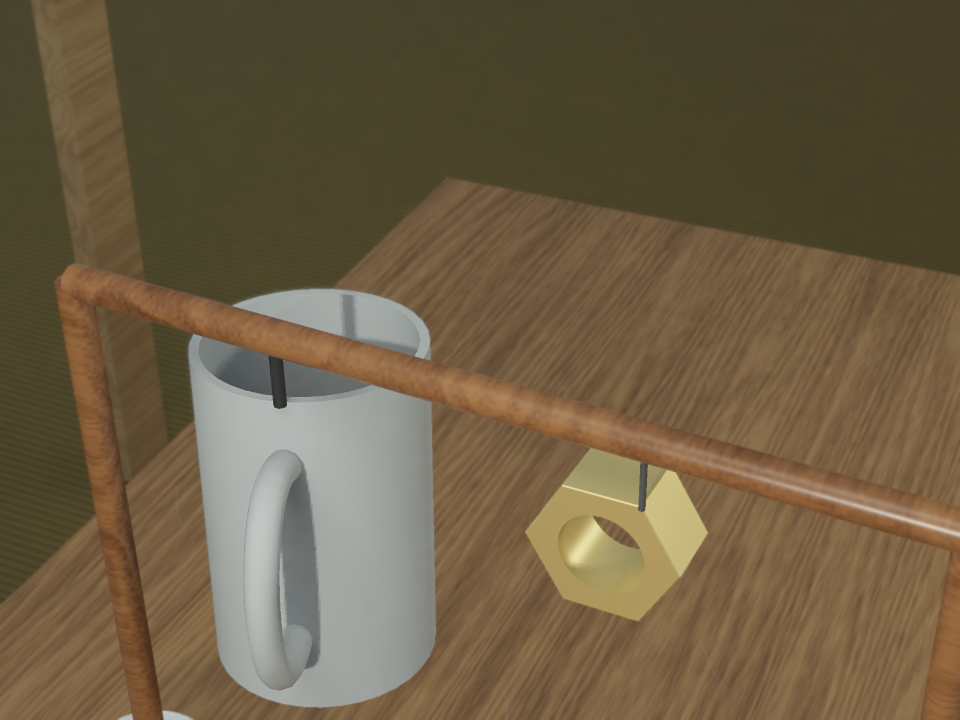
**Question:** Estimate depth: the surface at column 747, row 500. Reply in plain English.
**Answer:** 108.7 cm.

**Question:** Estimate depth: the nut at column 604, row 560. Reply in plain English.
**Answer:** 44.6 cm.

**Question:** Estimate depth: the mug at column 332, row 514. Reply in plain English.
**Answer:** 47.8 cm.

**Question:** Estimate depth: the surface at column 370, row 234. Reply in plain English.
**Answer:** 270.3 cm.

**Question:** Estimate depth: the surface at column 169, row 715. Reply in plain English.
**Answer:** 76.8 cm.

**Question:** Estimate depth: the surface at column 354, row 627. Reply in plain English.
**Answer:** 50.0 cm.

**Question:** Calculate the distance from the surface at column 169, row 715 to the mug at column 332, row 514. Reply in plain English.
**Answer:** Looks like 33.1 cm.

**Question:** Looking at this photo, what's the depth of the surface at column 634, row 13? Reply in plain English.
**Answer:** It's about 353.1 cm away.

